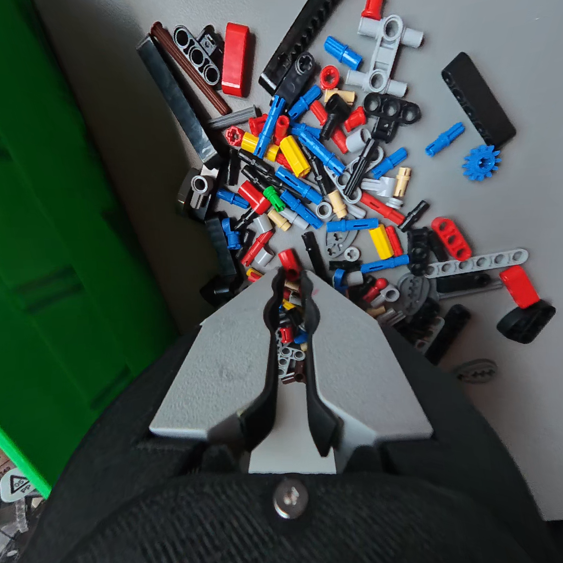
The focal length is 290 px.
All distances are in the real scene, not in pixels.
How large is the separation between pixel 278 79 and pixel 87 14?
3.35 inches

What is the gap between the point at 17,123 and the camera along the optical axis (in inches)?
4.19

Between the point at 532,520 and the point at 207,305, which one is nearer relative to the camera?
the point at 532,520

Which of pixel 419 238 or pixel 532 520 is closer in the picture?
pixel 532 520

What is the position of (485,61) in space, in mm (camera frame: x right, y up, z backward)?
(81, 86, -115)

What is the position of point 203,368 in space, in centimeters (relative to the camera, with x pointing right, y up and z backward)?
(-2.2, -2.4, -7.9)

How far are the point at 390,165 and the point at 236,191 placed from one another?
73mm

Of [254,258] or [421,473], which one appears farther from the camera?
[254,258]

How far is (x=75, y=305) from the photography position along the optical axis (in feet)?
0.356

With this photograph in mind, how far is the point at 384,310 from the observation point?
0.151m

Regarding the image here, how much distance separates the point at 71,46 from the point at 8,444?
15.7 centimetres

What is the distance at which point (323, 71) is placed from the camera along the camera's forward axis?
0.383 ft

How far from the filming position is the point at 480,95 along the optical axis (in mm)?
113

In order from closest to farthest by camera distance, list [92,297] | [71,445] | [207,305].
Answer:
[71,445]
[92,297]
[207,305]

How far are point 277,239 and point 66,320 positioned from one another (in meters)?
0.095

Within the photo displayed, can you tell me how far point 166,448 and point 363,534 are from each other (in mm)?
42

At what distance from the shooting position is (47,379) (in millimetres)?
90

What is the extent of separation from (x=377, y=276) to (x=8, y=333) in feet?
0.476

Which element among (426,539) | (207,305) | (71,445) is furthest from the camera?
(207,305)

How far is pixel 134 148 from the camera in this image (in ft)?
0.476

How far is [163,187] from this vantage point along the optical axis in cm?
15.0

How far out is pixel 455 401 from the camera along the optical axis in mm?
67

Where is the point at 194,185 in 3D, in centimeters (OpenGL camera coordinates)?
(-3.9, 4.3, -13.4)
